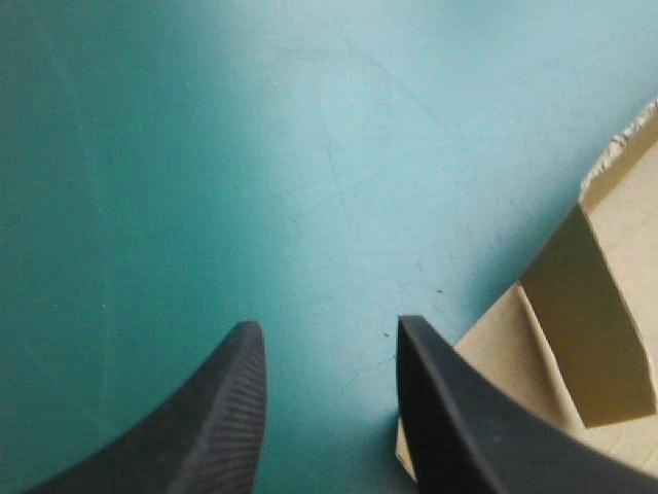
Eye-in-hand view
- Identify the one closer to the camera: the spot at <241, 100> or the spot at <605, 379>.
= spot at <605, 379>
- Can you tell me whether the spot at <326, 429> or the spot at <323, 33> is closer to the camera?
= spot at <326, 429>
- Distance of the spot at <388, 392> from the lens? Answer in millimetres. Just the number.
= 286
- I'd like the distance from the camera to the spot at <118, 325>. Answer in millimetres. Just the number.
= 298
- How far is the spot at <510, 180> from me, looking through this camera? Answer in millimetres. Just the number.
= 335
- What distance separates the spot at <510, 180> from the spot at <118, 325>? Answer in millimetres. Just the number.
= 260
